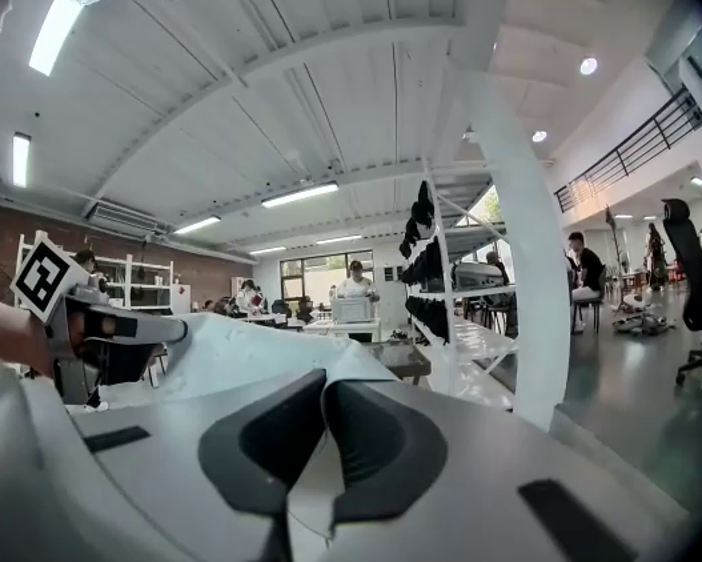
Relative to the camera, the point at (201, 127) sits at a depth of 58.8 in.
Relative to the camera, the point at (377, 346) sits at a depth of 64.3 in.
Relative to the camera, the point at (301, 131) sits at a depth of 75.7 in.
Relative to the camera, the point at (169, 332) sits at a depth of 6.1 in.
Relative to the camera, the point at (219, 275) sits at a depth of 188.7 in.
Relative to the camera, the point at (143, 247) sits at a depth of 118.5 in.
